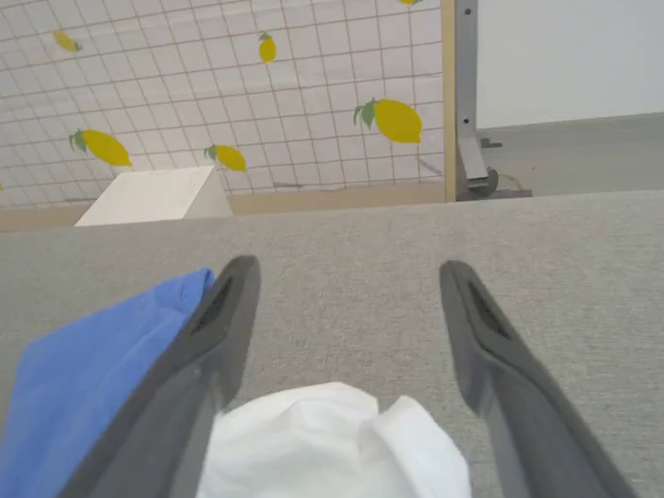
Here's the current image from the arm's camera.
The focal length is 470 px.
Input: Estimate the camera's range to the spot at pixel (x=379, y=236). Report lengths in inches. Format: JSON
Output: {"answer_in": 14.0}
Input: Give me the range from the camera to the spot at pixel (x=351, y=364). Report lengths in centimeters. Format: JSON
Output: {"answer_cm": 26.4}
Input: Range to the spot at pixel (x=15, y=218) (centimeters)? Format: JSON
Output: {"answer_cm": 112.7}
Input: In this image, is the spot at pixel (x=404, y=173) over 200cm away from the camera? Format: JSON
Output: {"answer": false}
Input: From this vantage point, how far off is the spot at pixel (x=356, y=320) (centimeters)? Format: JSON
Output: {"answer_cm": 28.8}
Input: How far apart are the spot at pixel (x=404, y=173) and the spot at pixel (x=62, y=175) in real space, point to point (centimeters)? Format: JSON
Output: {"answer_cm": 74.0}
